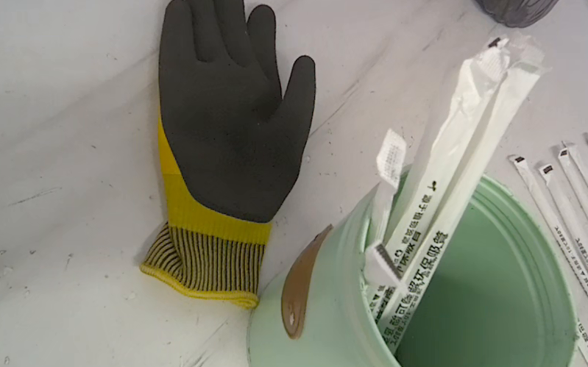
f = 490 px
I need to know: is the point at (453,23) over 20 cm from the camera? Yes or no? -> Yes
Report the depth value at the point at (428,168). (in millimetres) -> Depth: 199 mm.
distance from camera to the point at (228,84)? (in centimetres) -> The point at (228,84) sits about 36.1 cm away.
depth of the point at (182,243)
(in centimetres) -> Around 31.4 cm.
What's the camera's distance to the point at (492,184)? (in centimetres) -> The depth is 23.1 cm.
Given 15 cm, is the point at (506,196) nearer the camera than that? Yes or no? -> No
